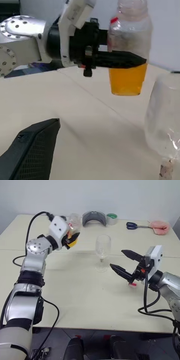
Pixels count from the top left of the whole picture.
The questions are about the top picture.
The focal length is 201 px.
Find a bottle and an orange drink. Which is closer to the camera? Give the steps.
Bottle: pixel (130, 40), depth ≈ 26.0 cm
Orange drink: pixel (127, 79), depth ≈ 29.6 cm
Comparison: 26.0 < 29.6
Closer to the camera: bottle
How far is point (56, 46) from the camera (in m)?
0.272
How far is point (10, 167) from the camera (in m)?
0.061
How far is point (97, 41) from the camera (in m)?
0.266
